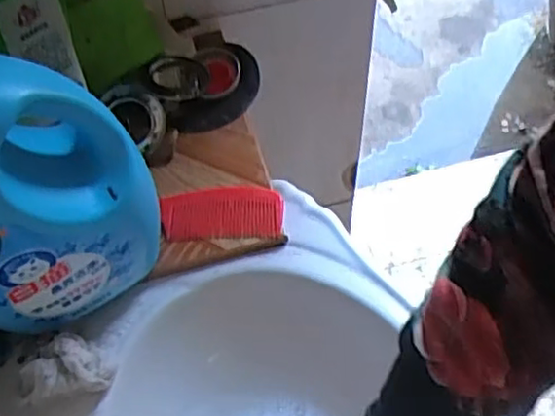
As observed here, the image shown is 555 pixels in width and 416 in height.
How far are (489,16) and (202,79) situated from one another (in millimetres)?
1611

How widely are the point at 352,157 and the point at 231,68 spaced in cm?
40.0

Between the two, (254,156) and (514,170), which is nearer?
(514,170)

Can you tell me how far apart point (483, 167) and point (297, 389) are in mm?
1142

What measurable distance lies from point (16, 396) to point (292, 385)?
0.244 metres

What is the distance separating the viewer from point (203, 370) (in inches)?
22.82

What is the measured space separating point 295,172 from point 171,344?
19.76 inches

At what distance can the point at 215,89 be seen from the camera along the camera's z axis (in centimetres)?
69.6

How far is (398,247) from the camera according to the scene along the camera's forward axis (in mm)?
1482

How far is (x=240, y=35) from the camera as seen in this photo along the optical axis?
80.0 cm

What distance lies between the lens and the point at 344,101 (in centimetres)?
98.0

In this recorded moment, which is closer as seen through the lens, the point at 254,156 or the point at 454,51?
the point at 254,156

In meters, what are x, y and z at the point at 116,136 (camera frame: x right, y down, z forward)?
(-0.119, -0.052, 0.485)

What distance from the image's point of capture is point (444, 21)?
81.47 inches

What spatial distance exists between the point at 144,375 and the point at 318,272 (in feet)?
0.592

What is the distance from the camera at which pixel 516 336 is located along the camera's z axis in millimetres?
361

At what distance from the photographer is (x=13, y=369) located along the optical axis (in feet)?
1.843

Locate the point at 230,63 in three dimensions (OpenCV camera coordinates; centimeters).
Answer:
(-5.0, -15.1, 70.5)

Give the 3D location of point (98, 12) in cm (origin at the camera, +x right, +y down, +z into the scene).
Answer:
(-17.4, -18.9, 65.0)

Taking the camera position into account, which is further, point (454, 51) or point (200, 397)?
point (454, 51)

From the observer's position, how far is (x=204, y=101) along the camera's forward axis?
69.2 cm

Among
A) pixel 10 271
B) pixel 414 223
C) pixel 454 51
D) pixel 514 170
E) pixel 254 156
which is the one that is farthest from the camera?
pixel 454 51

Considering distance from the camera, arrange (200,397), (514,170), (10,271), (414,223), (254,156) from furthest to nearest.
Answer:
(414,223) > (254,156) > (200,397) > (10,271) > (514,170)
